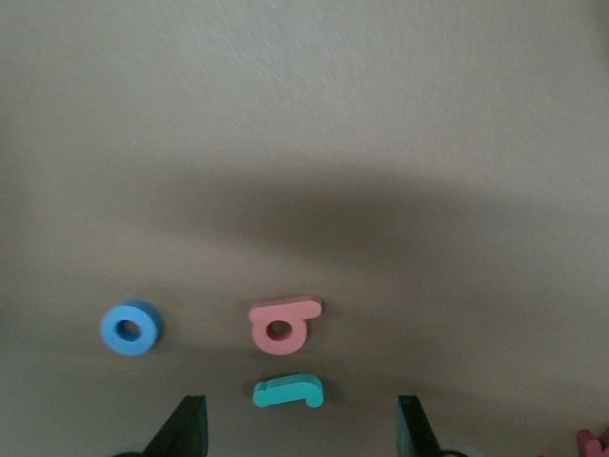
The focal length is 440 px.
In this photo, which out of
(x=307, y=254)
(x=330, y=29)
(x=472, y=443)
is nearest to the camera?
(x=330, y=29)

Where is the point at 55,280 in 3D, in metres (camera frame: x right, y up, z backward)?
(-0.114, -0.024, -0.207)

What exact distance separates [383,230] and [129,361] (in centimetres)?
13.7

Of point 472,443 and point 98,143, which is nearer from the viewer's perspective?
point 98,143

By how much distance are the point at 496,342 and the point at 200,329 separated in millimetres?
142

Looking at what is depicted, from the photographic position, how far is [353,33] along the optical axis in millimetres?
177

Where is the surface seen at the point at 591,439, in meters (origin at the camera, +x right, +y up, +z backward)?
(0.147, -0.108, -0.213)

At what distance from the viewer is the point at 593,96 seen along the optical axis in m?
0.179

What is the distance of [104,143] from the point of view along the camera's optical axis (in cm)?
19.1

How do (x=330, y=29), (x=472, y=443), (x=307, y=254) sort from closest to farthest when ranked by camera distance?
(x=330, y=29) < (x=307, y=254) < (x=472, y=443)

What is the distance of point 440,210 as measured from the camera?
0.633ft

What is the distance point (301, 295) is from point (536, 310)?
11.2 cm

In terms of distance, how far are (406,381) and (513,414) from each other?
6.0 centimetres

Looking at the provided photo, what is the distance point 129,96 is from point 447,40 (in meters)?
0.131

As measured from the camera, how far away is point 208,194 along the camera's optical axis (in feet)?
0.640

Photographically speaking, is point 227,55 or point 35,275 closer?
point 227,55

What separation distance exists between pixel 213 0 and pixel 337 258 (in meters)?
0.116

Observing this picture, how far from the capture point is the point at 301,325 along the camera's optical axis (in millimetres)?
202

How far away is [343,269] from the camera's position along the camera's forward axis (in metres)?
0.201

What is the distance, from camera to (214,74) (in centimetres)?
18.3

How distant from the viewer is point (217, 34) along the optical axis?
0.180 meters

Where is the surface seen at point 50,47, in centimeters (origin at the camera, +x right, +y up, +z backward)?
(-10.0, 7.2, -18.3)

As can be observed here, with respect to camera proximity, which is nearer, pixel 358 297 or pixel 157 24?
pixel 157 24
